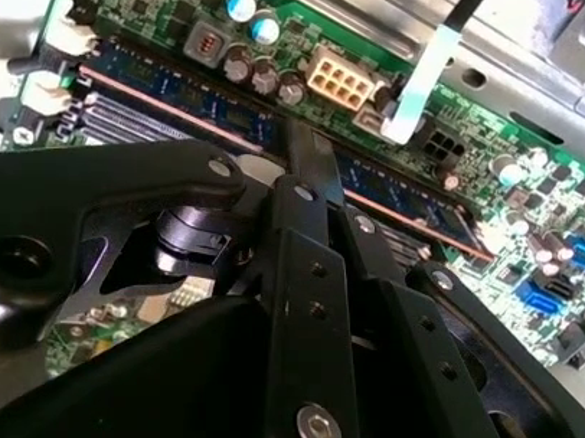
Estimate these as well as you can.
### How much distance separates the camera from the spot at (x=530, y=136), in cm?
About 19.6 cm from the camera.

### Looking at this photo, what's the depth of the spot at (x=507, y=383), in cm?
Close to 10.3 cm.

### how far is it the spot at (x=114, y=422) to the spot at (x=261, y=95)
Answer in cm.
I get 12.6 cm.

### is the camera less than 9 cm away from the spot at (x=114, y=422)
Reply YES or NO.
YES.

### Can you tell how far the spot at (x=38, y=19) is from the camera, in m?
0.169 m from the camera.

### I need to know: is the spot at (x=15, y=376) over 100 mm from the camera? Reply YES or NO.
NO.

